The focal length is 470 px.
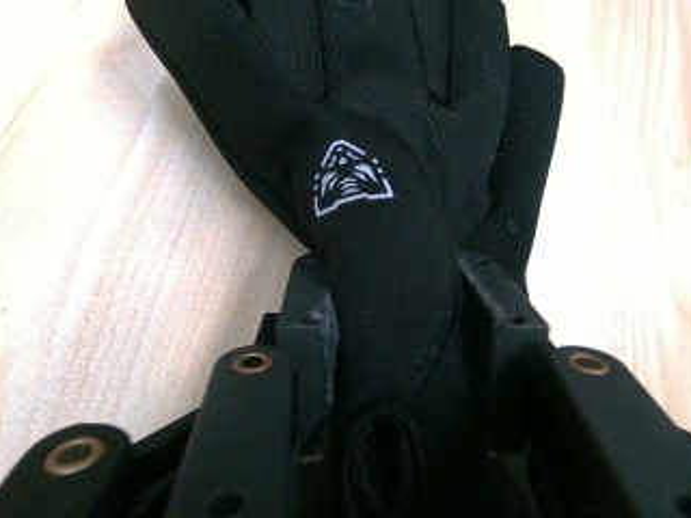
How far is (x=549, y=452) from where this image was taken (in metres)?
0.07

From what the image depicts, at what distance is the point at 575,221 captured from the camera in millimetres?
138

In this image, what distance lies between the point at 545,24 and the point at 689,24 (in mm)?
60

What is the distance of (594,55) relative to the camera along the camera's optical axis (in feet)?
0.52

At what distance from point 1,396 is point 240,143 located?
7.5 centimetres

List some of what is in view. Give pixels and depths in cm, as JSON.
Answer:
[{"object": "white triangular logo", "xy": [353, 180], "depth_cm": 9.0}, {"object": "cuff", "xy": [394, 281], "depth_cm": 8.4}]

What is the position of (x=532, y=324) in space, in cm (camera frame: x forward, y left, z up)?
(7.4, -3.0, -1.0)

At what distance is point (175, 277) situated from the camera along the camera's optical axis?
0.11 metres

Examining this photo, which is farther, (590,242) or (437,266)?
(590,242)

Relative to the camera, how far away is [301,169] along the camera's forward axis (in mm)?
94

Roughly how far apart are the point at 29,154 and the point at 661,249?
6.99 inches

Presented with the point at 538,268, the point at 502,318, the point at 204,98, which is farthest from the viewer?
the point at 538,268

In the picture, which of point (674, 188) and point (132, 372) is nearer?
point (132, 372)

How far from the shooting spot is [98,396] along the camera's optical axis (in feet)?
0.34

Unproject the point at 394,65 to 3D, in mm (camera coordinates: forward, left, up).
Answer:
(106, -11, 44)

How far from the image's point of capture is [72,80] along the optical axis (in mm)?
125

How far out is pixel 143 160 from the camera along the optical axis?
0.12 metres

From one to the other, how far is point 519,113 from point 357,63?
5.1cm
